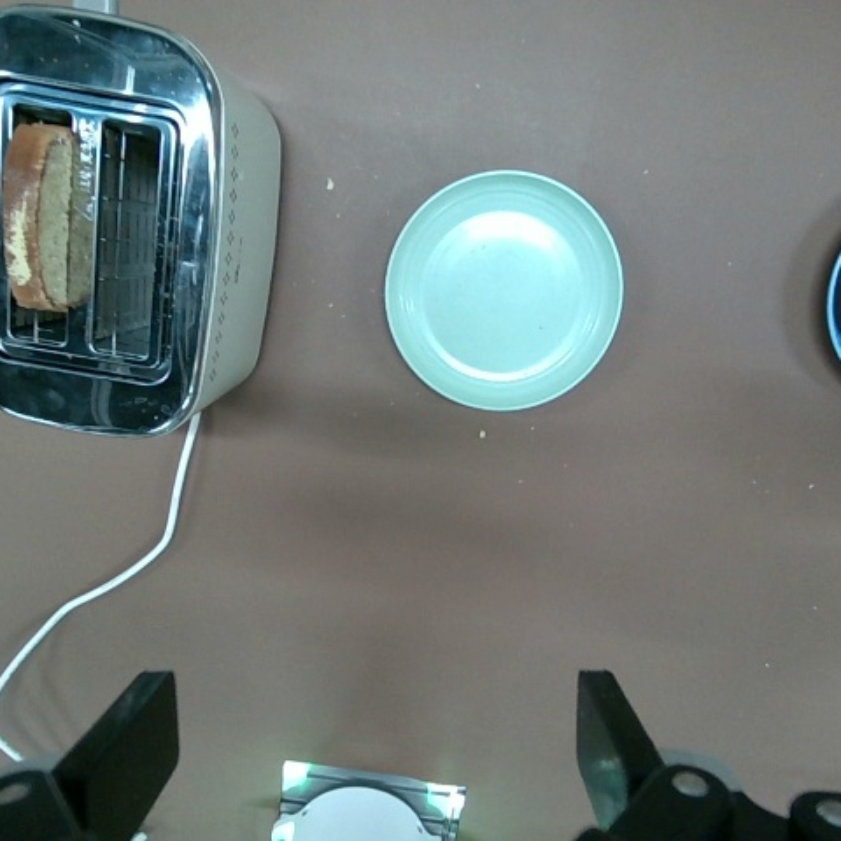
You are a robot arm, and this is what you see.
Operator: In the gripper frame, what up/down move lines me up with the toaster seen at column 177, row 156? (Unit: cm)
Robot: up: 20.0
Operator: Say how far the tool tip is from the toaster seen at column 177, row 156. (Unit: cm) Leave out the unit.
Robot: 34.6
